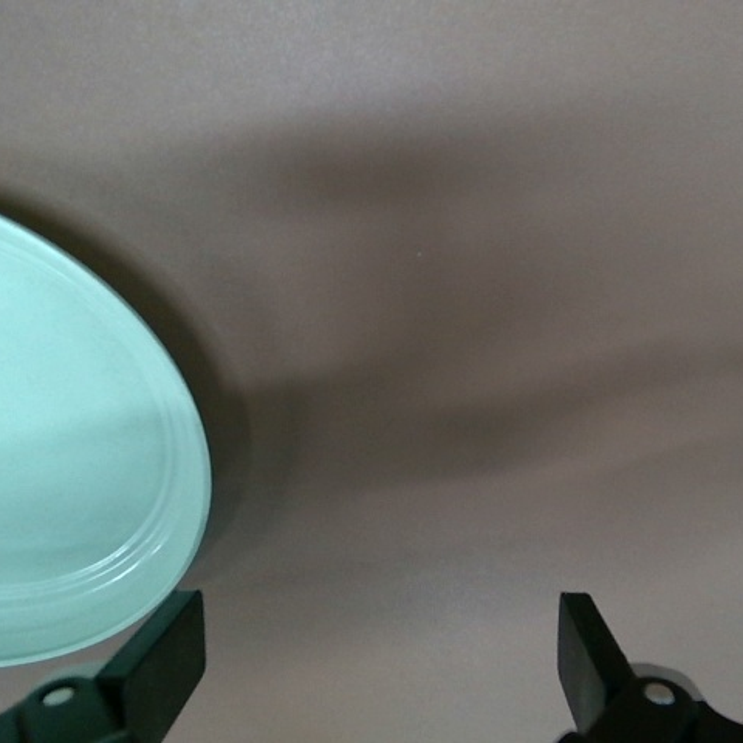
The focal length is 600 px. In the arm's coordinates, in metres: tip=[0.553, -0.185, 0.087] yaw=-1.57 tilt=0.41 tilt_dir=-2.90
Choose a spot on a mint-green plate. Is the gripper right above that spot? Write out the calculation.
Mint-green plate: pixel (67, 460)
Going straight down, the gripper lands at: (371, 426)
Error right in the picture ≈ -0.118 m
Error up in the picture ≈ -0.002 m
Picture right, in the arm's axes = (cos(yaw), sin(yaw)) = (cos(-1.57), sin(-1.57)) = (0.001, -1.000)
Picture up, in the arm's axes = (-sin(yaw), cos(yaw)) = (1.000, 0.001)
Move = error right × picture right + error up × picture up = -0.118 × (0.001, -1.000) + (-0.002) × (1.000, 0.001) = (-0.002, 0.118) m
New position = tip + move = (0.553, -0.185) + (-0.002, 0.118) = (0.551, -0.067) m
Distance to move = √((-0.002)² + 0.118²) = 0.118 m
Lined up (within 0.02 m)? 0.118 ≥ 0.02, so no
